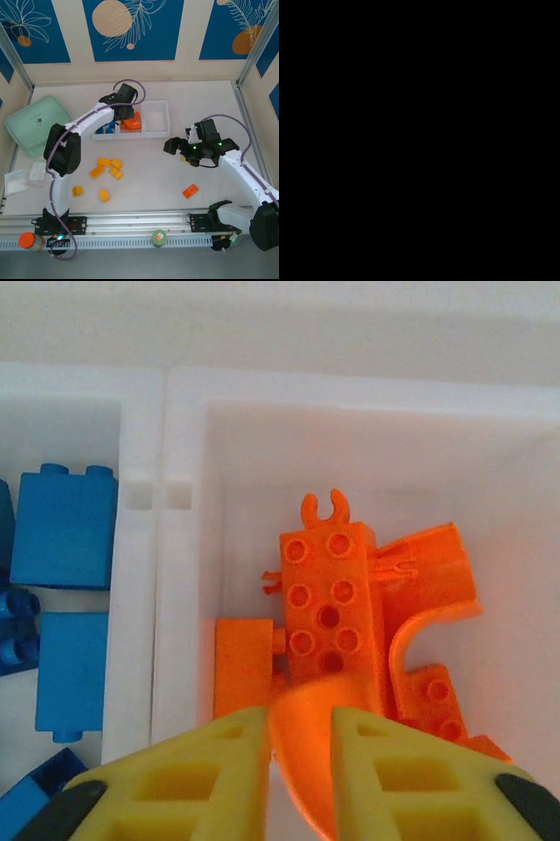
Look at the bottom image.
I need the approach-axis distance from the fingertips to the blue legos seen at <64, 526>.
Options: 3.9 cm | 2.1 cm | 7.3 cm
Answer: 7.3 cm
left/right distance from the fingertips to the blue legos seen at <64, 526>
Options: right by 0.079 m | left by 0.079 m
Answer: left by 0.079 m
